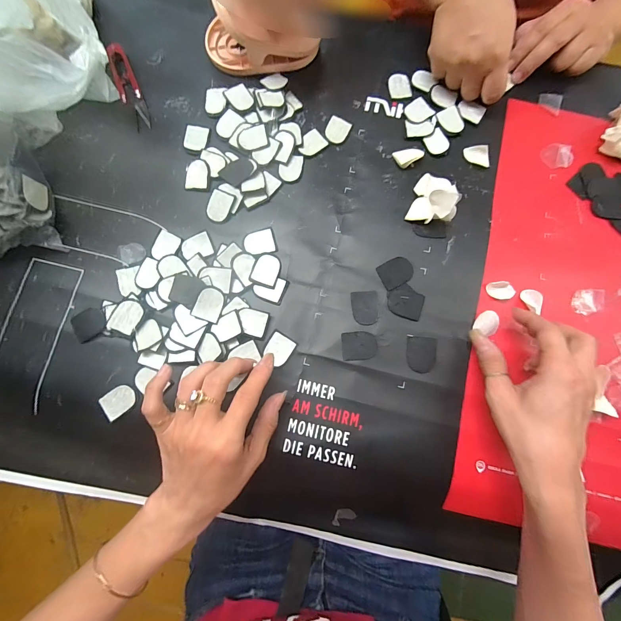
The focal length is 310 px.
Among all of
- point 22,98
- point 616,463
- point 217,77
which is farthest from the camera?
point 217,77

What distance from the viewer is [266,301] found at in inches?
12.20

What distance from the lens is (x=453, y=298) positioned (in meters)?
0.315

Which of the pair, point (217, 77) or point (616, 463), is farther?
point (217, 77)

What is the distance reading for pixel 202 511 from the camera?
24.0 cm

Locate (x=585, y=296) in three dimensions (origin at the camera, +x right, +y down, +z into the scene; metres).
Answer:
(0.283, -0.015, 0.319)

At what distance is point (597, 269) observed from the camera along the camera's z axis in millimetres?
325

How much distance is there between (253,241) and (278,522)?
0.323 meters

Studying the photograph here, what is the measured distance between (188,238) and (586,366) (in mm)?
369

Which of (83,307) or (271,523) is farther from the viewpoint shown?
(271,523)

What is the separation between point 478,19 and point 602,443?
0.417m

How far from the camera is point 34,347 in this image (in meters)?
0.295

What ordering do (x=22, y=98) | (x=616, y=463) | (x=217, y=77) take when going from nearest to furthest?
(x=22, y=98), (x=616, y=463), (x=217, y=77)

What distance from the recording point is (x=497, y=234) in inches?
12.86

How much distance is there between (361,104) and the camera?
349mm

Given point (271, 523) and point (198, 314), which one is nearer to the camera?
point (198, 314)

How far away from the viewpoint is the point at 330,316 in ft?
1.023

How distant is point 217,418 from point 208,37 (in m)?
0.405

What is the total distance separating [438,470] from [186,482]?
0.225 metres

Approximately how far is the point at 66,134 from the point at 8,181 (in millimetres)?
89

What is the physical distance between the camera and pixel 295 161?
33.1cm

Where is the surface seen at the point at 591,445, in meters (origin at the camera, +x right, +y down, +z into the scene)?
(0.272, 0.131, 0.301)

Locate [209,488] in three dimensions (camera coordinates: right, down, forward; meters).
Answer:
(-0.076, 0.134, 0.234)
